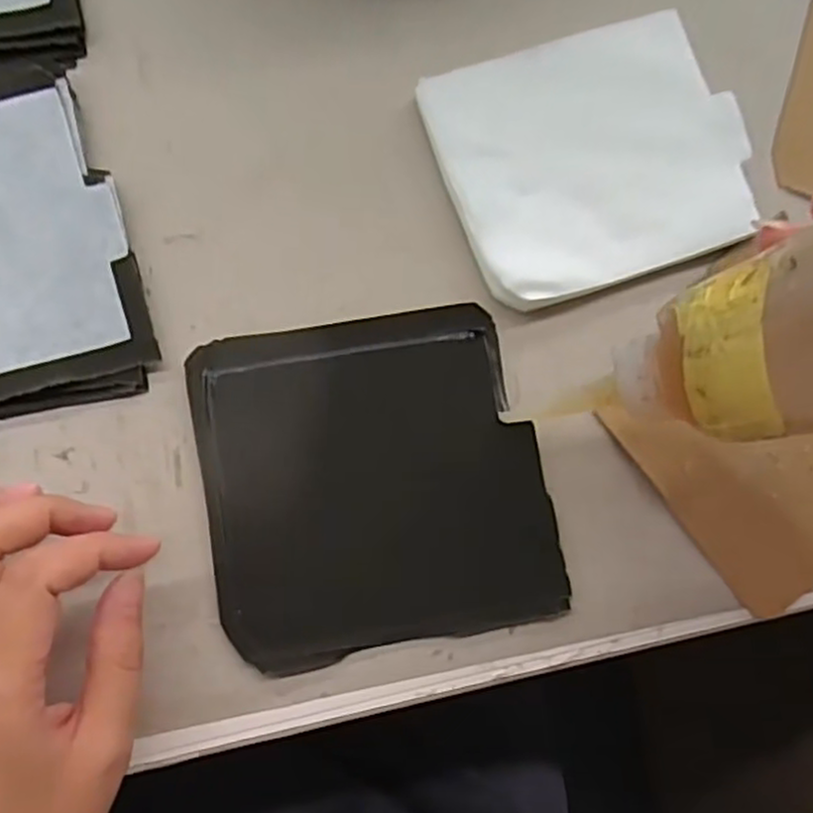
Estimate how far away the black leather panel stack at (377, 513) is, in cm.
30.5
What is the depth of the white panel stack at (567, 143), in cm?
32.1
